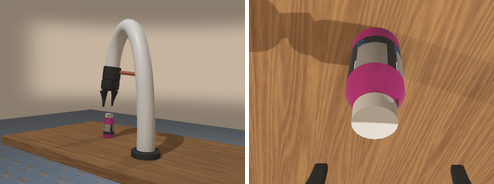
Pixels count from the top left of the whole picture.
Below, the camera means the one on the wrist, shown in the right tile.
> Quick check: how far is the bottle at (375, 83) from the spot at pixel (446, 12)? In cm, please. Leave out the unit.
9.6
> Compute the norm of the vector from the spot at pixel (288, 70) to the spot at pixel (335, 107). In cm, please. Leave out the unit.
6.2
> I'm trying to figure out how much farther back the spot at pixel (446, 12) is than the bottle at (375, 83). Any idea? In cm, please. Leave out the unit.
4.3
> If you measured from the camera, how much farther would the spot at pixel (283, 170) be than the spot at pixel (335, 105)? In cm, please. Leave out the unit.
7.5
